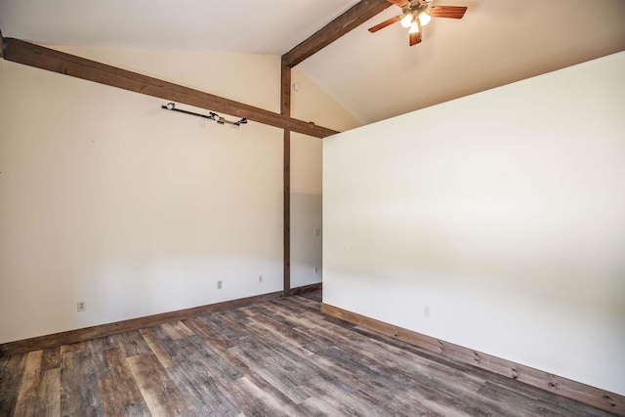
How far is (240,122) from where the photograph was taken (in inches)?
170

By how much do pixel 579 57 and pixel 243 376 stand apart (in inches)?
207

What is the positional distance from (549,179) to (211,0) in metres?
3.58

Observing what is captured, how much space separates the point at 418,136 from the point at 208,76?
3.13m

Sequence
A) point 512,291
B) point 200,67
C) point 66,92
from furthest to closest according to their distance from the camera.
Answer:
1. point 200,67
2. point 66,92
3. point 512,291

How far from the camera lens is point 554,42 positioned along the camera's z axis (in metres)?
3.43

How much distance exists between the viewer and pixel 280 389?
227 centimetres

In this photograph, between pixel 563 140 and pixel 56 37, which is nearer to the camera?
pixel 563 140

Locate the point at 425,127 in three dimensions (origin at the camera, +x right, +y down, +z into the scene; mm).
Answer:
(1232, -886, 3053)

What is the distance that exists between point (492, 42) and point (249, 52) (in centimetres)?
352

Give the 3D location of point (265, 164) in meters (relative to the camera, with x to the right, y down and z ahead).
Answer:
(-0.81, -0.75, 4.77)

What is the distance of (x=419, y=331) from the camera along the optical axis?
3070 millimetres

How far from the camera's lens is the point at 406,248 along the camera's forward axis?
3.21 m

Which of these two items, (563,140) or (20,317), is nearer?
(563,140)

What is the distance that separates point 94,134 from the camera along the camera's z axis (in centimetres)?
323

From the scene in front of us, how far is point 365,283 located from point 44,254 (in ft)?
11.8

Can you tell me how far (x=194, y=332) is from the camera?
3.41 metres

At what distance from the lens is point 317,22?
13.0 ft

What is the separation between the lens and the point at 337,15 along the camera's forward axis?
3.82 meters

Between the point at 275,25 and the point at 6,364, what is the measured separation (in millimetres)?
4759

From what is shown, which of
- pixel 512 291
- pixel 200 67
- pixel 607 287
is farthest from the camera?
pixel 200 67

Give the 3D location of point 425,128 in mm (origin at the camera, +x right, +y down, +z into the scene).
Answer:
(1232, -875, 3053)

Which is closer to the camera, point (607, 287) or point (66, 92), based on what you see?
point (607, 287)
